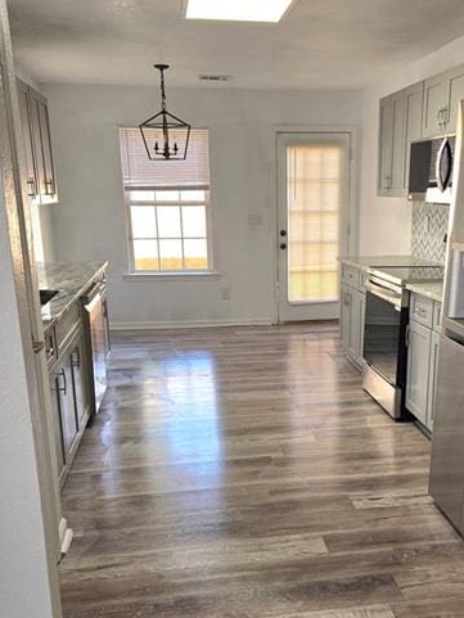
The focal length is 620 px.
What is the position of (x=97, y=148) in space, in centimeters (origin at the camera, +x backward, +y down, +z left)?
(-676, -163, 137)

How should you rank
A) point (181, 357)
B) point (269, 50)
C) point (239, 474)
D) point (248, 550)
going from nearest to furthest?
point (248, 550), point (239, 474), point (269, 50), point (181, 357)

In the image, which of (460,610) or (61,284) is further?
(61,284)

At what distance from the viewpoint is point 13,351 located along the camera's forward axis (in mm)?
1584

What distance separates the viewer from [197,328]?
7.10 meters

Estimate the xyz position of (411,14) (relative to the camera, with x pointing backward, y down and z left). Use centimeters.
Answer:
(-382, -173, -107)

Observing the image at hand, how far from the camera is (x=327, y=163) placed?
700 centimetres

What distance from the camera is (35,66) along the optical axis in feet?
18.5

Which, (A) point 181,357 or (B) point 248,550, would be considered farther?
(A) point 181,357

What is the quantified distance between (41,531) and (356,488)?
1.86 metres

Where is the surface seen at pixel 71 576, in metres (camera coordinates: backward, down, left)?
(-2.45, 1.07, 0.64)

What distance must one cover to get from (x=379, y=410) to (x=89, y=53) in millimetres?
3450

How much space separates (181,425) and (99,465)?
2.38 ft

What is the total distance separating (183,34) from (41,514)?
356 cm

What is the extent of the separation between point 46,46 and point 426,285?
3.22 m

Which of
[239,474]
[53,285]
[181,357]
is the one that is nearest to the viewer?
[239,474]

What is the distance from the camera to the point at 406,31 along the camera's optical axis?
4.22 meters

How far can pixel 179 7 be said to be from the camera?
12.1 feet

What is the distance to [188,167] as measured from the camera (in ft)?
22.6

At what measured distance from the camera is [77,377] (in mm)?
3715

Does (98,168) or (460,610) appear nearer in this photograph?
(460,610)

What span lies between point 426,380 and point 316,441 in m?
0.76

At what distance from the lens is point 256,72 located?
5.77 metres
